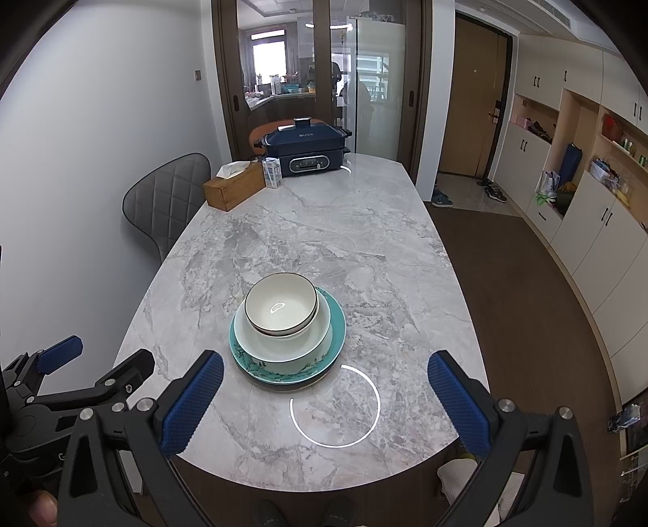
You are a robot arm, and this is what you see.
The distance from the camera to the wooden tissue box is 0.72 m.
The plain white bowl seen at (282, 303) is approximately 0.12 m in width.
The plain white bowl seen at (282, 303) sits 0.39 m from the camera.
